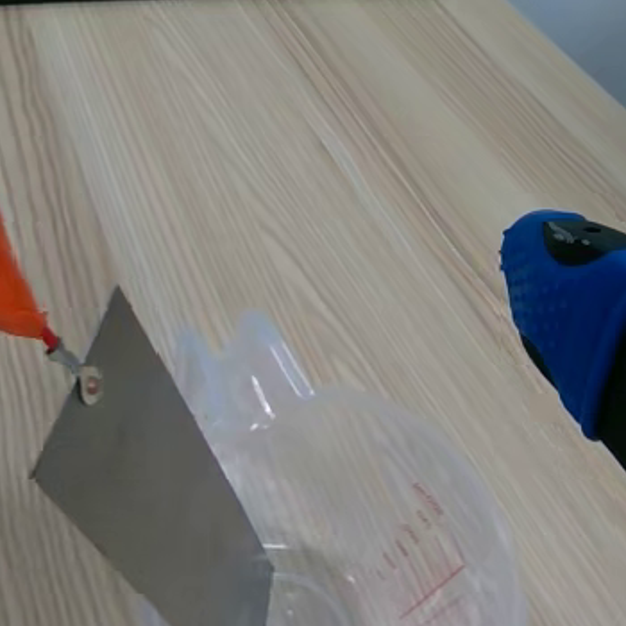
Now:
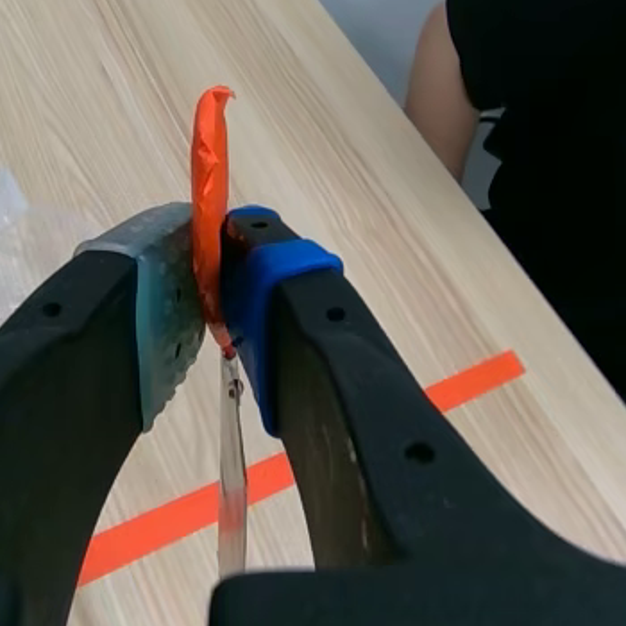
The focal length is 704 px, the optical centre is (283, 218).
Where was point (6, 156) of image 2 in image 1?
[210, 275]
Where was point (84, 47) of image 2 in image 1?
[292, 116]
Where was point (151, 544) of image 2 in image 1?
out of view
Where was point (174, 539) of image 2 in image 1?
out of view
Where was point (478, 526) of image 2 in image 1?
on the gripper
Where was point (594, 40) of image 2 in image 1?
out of view
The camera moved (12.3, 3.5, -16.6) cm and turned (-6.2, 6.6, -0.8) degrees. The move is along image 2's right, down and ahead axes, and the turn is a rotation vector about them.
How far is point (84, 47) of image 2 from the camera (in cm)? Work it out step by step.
Match in image 1: (292, 116)
Lens distortion: small
Without the rotation = (292, 116) rotated by (6.2, -6.6, 0.8) degrees = (212, 35)
Disparity in x = 212 − 84 = 128 px
Pixels from centre = 212 − 283 = -71 px
Depth = (focal length × move right − pixels from centre × move ahead) ÷ disparity = (704 × 12.3 − (-71) × (-16.6)) ÷ 128 = (8659.2 − 1178.6) ÷ 128 = 7480.6 ÷ 128 = 58.4 cm
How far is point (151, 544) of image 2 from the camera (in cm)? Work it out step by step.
Match in image 1: out of view, so can't triangulate
Depth ≈ 37.0 cm
